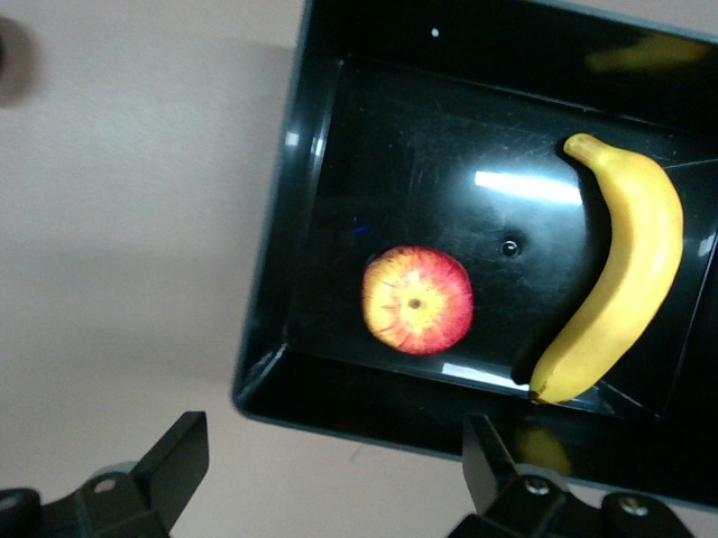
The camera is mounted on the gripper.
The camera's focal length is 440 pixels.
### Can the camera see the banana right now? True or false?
True.

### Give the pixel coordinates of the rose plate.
I don't see the rose plate anywhere in the frame.

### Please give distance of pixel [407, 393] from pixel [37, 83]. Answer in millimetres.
Roughly 343 millimeters.

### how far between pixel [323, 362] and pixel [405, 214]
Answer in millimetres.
Roughly 125 millimeters.

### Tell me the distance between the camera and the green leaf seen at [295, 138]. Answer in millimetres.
This image doesn't seem to have a green leaf in it.

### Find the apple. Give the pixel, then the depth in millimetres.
[415, 298], 258 millimeters

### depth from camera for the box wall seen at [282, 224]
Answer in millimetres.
Roughly 249 millimeters.

